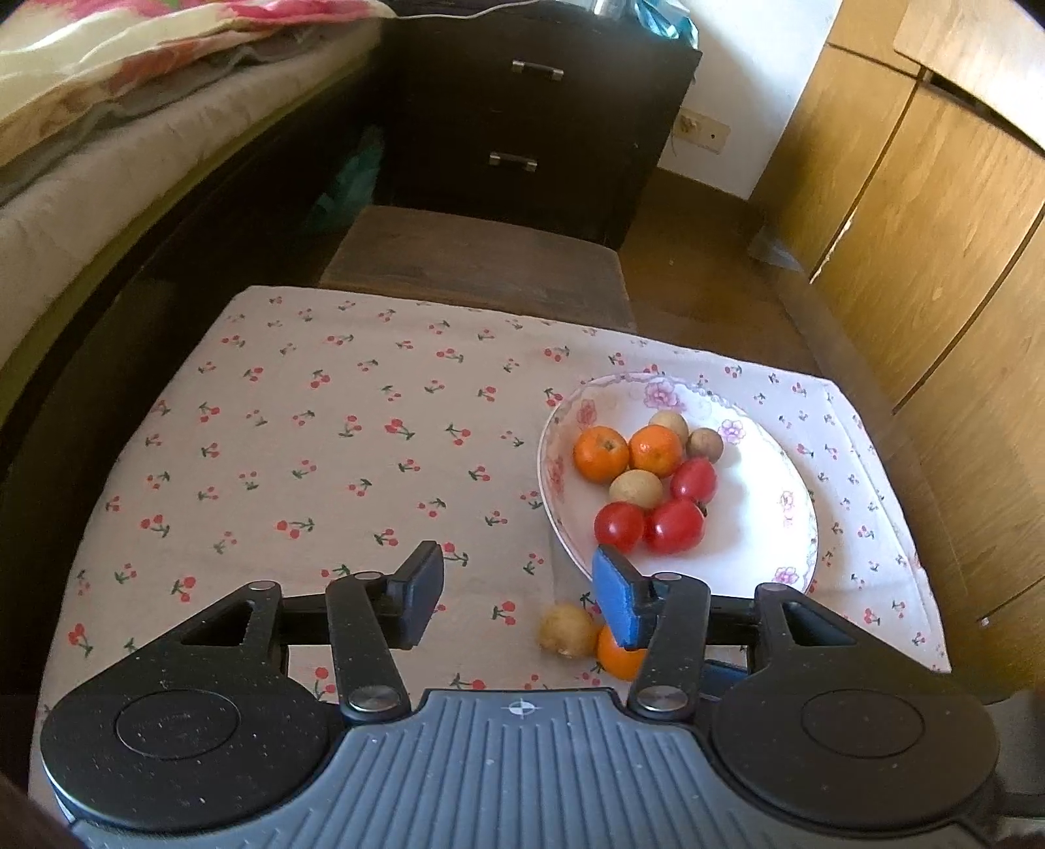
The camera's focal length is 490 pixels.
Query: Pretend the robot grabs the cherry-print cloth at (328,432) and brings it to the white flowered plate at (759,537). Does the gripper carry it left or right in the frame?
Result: right
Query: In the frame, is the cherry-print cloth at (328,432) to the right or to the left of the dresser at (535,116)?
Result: left
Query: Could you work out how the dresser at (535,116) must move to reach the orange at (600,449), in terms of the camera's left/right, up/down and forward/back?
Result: right by 0.019 m / down by 0.605 m / back by 0.483 m
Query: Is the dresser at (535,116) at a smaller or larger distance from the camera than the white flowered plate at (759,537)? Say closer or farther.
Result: farther
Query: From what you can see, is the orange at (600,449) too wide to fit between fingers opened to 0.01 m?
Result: yes
